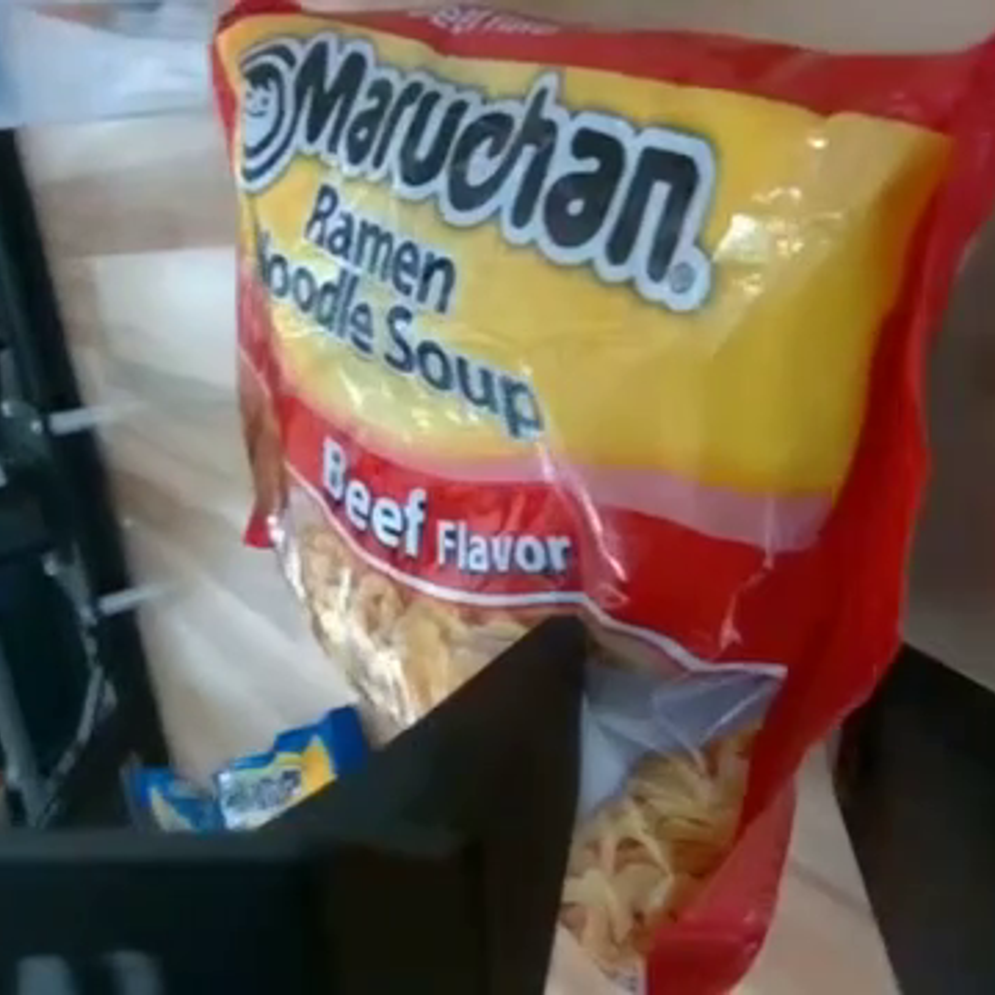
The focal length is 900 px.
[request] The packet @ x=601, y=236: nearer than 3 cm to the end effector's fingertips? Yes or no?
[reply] No
